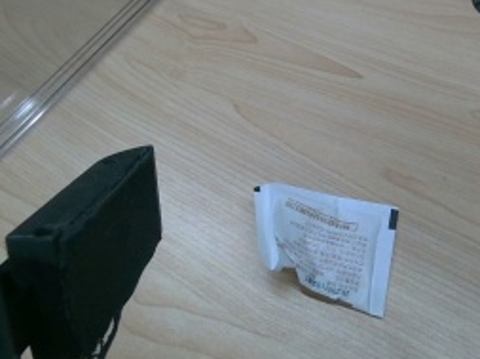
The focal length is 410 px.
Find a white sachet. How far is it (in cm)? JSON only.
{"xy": [325, 234], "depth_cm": 18.5}
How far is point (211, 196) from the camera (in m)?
0.204
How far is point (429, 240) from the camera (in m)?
0.186
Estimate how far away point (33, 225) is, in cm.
6.2
